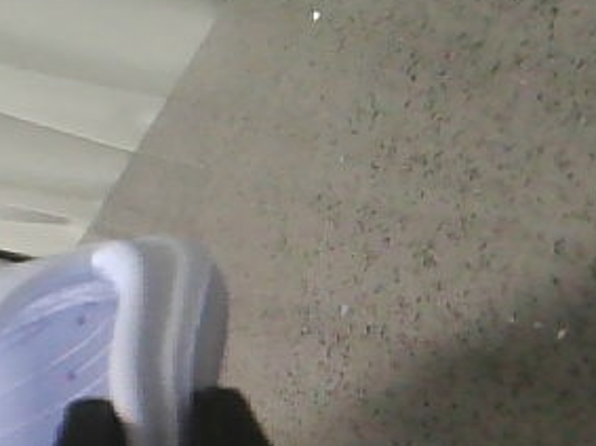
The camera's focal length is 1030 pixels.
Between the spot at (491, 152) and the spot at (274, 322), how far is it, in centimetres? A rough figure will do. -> About 17 cm.
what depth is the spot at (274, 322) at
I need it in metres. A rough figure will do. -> Looks like 0.49 m.
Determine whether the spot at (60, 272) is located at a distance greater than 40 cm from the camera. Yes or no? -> No
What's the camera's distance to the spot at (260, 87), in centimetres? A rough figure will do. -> Looks like 59 cm.
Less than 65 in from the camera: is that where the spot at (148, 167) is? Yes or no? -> Yes
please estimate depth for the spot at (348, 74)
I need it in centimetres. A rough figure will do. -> 48 cm or so.
